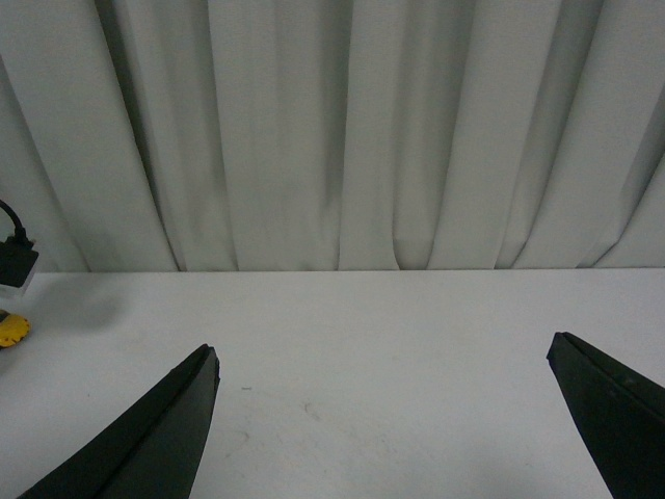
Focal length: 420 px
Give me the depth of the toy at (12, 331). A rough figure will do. 47 cm
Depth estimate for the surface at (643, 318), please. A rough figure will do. 51 cm
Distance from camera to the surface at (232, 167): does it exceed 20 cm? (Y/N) Y
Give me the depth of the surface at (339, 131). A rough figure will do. 48 cm
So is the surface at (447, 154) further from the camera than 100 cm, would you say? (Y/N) N
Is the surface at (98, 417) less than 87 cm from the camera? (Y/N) Y
